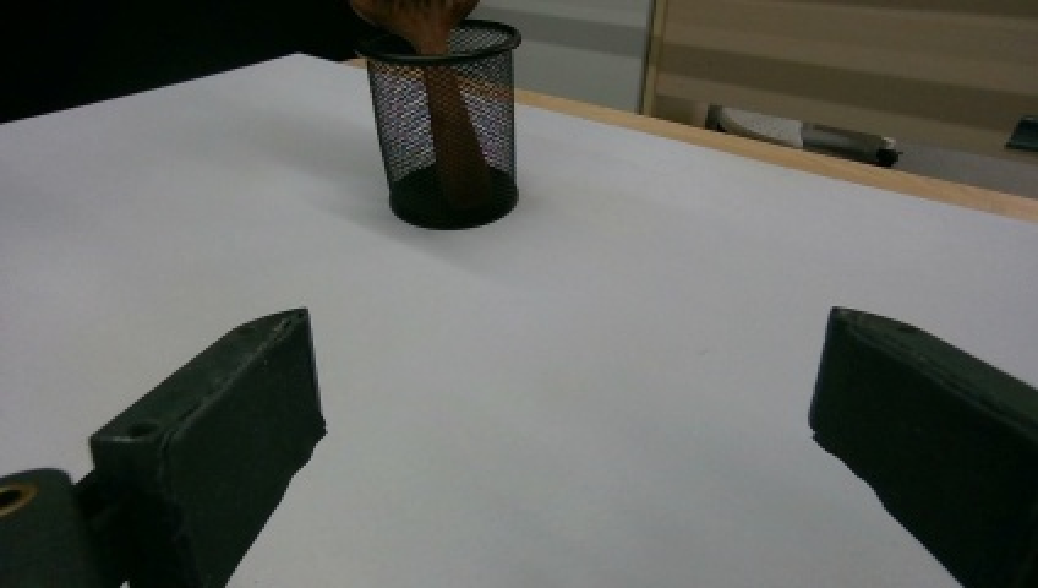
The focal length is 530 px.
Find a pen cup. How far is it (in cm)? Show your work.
Location: (441, 94)
Edges: (442, 57), (472, 226)
Size in the image = √((472 − 442)² + (226 − 57)²) = 172 px
Real size ≈ 9.3 cm
Depth = focal length × real size ÷ size in the image = 530 × 9.3 ÷ 172 = 28.7 cm
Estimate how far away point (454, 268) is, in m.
0.283
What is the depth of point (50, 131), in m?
0.438
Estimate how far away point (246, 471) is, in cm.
6.6
